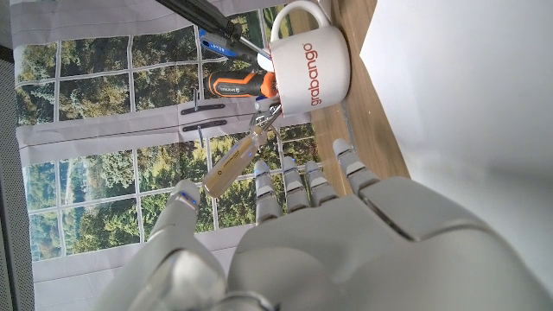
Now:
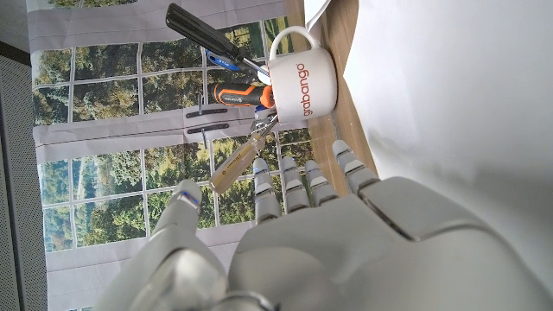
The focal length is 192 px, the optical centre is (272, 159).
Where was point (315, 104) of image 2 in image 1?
[325, 90]
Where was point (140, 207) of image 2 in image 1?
[133, 211]
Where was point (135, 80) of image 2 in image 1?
[125, 75]
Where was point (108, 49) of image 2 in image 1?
[96, 43]
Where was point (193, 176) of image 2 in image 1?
[189, 177]
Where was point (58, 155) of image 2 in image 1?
[44, 156]
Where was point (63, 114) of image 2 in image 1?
[48, 113]
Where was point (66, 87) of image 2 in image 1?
[52, 84]
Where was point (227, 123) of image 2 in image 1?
[225, 120]
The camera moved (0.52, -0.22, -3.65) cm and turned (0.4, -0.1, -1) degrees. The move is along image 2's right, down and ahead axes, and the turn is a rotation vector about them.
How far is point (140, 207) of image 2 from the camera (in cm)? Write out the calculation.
In image 1: (133, 211)
Lens distortion: small
Without the rotation = (133, 211) rotated by (-0.4, 0.1, 1) degrees = (132, 210)
Disparity in x = 132 − 140 = -8 px, too small to triangulate
Estimated depth ≈ 54.7 cm
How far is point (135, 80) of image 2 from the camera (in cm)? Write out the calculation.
In image 1: (125, 75)
Lens distortion: small, but non-square pixels can throw off triangulation
Estimated depth ≈ 59.5 cm
